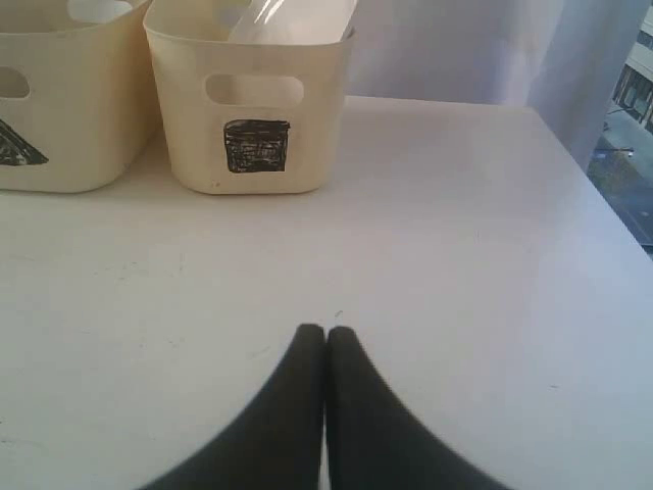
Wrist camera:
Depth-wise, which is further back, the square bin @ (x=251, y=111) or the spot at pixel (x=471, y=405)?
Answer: Looks like the square bin @ (x=251, y=111).
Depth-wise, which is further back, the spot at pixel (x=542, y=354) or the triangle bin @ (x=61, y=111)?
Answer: Looks like the triangle bin @ (x=61, y=111).
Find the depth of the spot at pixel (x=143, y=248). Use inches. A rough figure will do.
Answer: That's 16 inches.
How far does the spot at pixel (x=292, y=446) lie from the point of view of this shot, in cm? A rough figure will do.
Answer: That's 7 centimetres.
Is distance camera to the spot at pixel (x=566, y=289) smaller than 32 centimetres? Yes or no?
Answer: No
